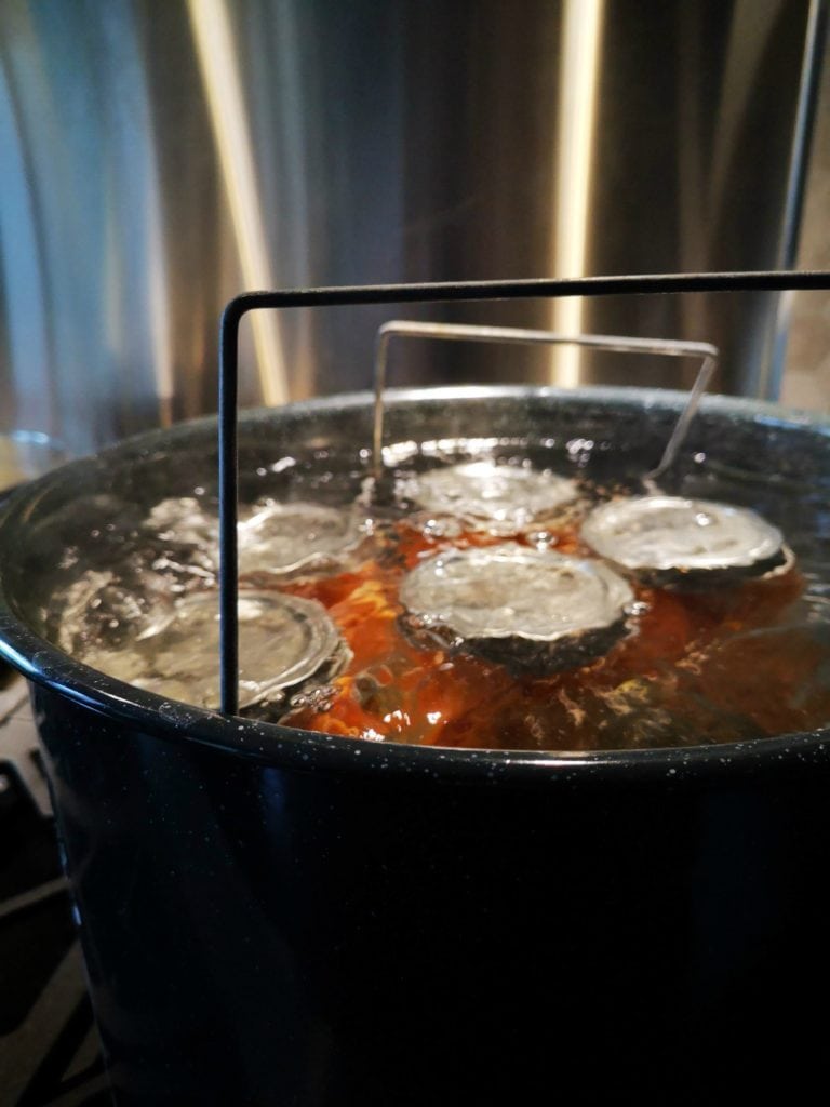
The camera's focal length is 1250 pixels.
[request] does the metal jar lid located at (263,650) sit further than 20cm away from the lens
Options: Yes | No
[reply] Yes
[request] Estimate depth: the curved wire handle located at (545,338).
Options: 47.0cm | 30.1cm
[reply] 47.0cm
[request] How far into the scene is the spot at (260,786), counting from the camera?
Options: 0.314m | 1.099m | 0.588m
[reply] 0.314m
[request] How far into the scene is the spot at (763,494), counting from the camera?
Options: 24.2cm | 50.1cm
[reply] 50.1cm
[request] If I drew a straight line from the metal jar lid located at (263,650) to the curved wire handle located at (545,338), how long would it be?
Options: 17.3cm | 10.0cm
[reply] 17.3cm
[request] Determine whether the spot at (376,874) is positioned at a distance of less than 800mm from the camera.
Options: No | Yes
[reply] Yes
